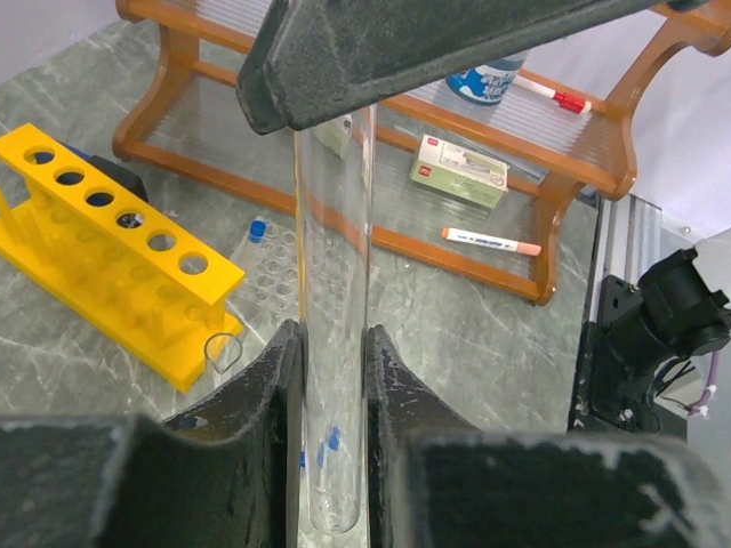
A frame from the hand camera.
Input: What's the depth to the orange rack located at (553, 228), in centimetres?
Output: ~57.8 cm
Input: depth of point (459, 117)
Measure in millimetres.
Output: ~458 mm
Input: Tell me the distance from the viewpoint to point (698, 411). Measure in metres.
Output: ~0.533 m
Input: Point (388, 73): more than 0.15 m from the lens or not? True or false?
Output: false
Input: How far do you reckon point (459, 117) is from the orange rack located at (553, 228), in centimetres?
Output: ~20.1 cm
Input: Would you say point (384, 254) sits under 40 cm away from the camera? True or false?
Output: false
